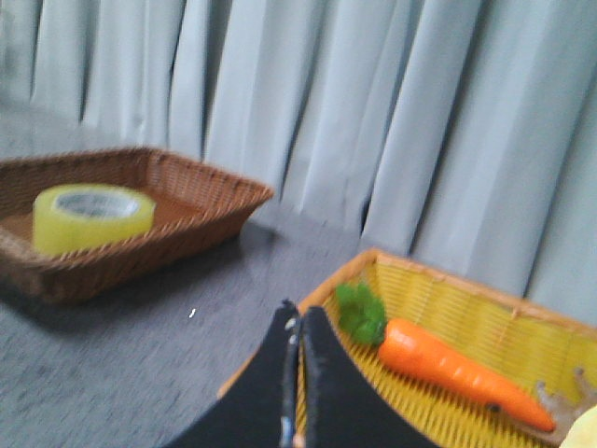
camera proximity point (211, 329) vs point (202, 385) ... point (202, 385)
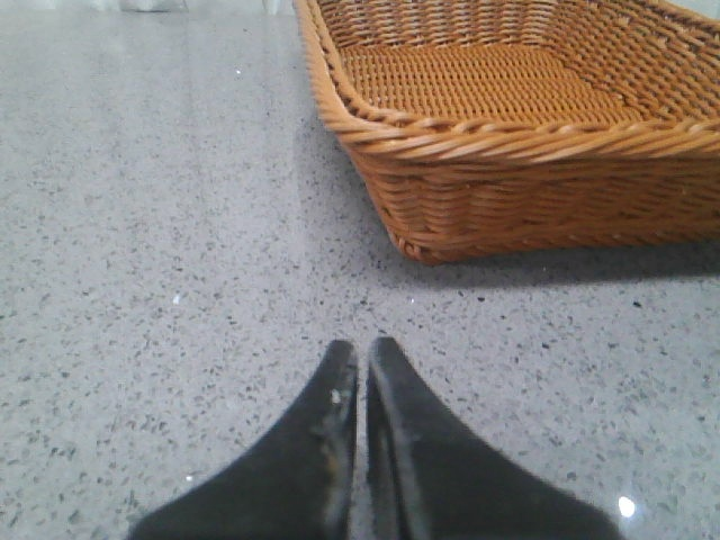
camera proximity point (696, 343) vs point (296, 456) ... point (296, 456)
